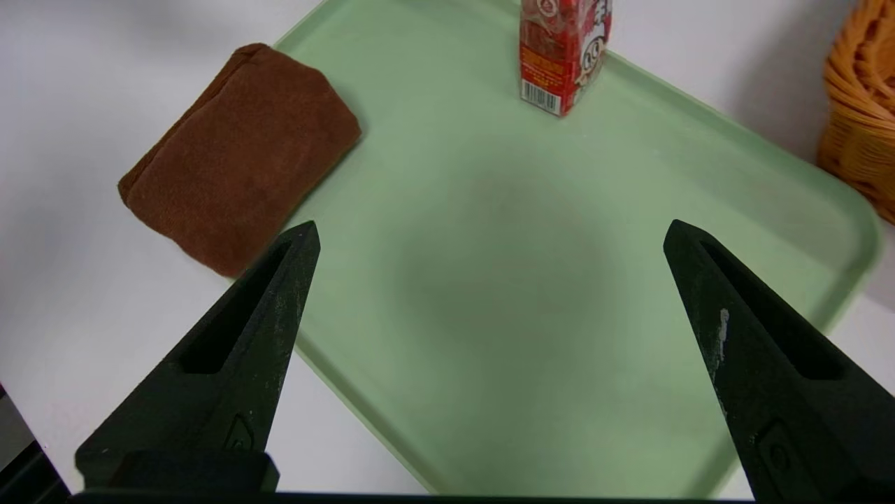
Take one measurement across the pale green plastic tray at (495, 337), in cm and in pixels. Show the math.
True size ~ 27.9 cm
Opposite edges: (402, 462), (627, 62)
Size in pixels = sqrt((627 - 402)**2 + (462 - 62)**2) = 459 px
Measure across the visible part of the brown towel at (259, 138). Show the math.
True size ~ 12.2 cm
Opposite edges: (171, 238), (319, 72)
Size in pixels = sqrt((319 - 171)**2 + (238 - 72)**2) = 222 px
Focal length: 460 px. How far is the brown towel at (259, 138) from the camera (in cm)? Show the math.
Depth = focal length * true size / size in pixels = 460 * 12.2 / 222 = 25.3 cm
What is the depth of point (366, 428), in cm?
24.4
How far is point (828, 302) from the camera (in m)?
0.237
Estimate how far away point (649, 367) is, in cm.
23.8
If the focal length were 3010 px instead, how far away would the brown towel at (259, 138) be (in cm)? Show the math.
Depth = focal length * true size / size in pixels = 3010 * 12.2 / 222 = 165.4 cm
